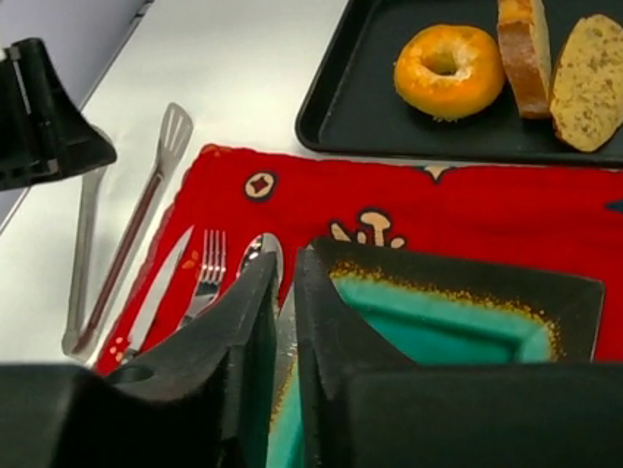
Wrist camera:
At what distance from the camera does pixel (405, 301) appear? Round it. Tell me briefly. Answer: The depth of pixel (405, 301) is 40 centimeters.
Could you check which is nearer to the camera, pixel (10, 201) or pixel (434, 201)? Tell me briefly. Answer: Of pixel (434, 201) and pixel (10, 201), the one nearer the lens is pixel (434, 201).
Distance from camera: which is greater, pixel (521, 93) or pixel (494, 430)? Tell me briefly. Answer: Of pixel (521, 93) and pixel (494, 430), the one with the larger depth is pixel (521, 93).
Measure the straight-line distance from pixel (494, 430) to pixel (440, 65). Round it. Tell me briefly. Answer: The straight-line distance between pixel (494, 430) and pixel (440, 65) is 48 centimeters.
